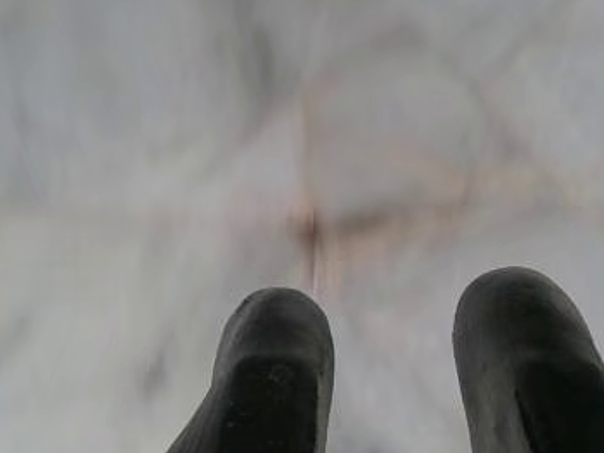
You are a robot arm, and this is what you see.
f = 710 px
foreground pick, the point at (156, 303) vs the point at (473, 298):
The point at (473, 298)
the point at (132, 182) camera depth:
783 mm
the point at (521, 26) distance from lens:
751 mm
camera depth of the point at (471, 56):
748 mm
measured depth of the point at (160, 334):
716 mm
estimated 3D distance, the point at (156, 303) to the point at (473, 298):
655 mm
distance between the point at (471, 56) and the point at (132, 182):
390 mm
